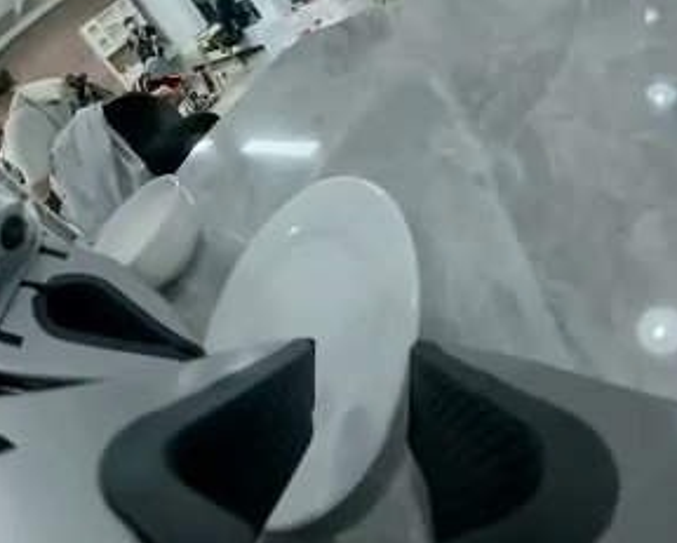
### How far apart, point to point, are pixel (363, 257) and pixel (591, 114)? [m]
0.151 metres

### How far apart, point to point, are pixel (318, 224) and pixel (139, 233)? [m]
0.182 metres

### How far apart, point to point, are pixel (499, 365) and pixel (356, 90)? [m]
0.280 metres

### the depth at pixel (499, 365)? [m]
0.083 metres

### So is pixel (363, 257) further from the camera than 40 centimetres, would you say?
no

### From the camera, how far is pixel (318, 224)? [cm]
18.3 centimetres

